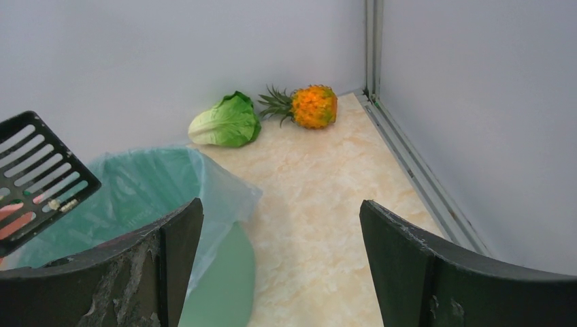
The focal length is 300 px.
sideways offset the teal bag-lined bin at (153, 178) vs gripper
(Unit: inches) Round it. 7 inches to the left, roughly.
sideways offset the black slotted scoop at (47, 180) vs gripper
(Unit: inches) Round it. 9 inches to the left, roughly.
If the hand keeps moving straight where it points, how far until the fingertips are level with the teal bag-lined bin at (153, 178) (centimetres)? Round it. 18 centimetres in the pointing direction.
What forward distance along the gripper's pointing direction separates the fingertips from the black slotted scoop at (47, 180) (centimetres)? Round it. Roughly 9 centimetres.
